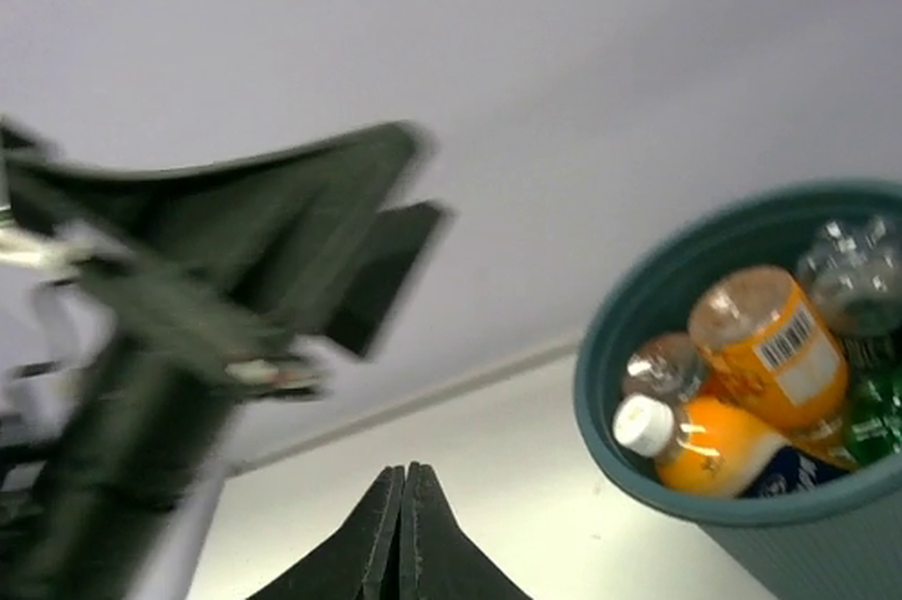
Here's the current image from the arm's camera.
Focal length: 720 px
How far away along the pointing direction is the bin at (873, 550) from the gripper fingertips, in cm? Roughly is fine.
9cm

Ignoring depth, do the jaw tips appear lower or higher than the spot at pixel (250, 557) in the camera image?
higher

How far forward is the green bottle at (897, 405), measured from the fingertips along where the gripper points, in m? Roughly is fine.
0.15m

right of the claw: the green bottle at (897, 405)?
yes

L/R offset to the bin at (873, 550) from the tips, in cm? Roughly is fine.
right 24cm

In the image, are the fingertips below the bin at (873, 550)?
no

